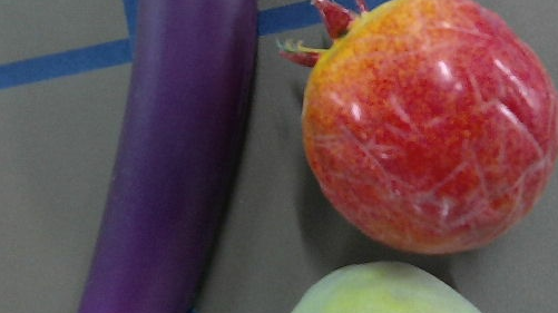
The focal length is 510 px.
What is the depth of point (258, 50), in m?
0.205
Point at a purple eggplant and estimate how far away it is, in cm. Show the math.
Pixel: (195, 46)
Edge pixels: (126, 105), (242, 127)
Size in the image = √((242 - 126)² + (127 - 105)²) = 118 px
Real size ≈ 4.0 cm
Depth = focal length · real size / size in the image = 510 · 4.0 / 118 = 17.3 cm
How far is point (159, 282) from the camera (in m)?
0.175
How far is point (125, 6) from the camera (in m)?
0.210
